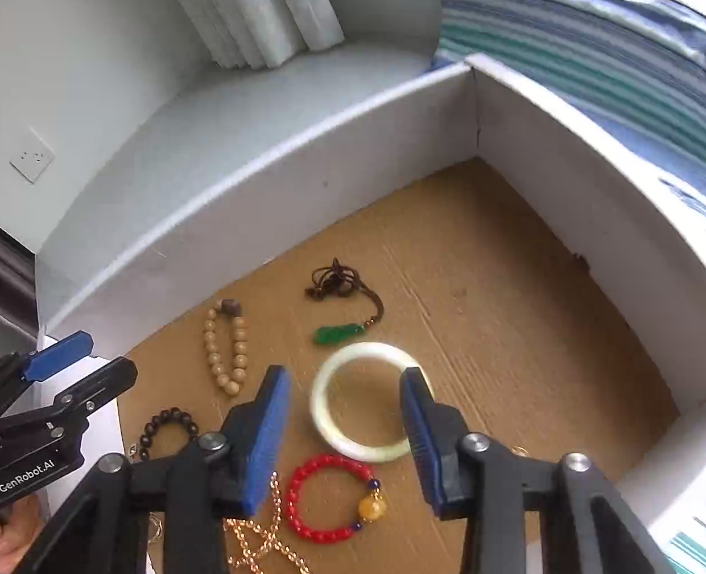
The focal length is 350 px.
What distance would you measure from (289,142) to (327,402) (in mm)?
189

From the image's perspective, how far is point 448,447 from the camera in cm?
7.9

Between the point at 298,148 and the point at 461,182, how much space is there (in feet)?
0.488

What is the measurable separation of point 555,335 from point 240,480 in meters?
0.220

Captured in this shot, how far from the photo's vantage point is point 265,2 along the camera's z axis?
1.416ft

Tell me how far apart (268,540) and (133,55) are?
887 millimetres

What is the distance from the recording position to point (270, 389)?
105mm

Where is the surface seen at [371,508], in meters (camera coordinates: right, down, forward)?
(0.013, 0.138, 0.186)

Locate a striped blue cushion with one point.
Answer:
(633,59)

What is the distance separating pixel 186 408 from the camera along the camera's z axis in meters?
0.271

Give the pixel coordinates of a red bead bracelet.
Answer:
(331, 497)

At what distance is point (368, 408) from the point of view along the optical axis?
231 mm

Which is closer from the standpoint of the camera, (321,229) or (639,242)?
(639,242)

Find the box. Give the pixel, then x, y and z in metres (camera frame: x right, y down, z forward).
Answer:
[605, 207], at (0.160, -0.049, 0.175)

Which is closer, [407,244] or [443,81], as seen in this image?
[443,81]

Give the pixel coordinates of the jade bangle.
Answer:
[368, 409]

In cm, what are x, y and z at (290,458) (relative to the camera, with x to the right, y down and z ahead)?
(-4.4, 12.3, 22.8)

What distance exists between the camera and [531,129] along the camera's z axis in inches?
8.19

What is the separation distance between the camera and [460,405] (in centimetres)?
21.3

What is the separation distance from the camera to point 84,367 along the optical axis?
275 millimetres
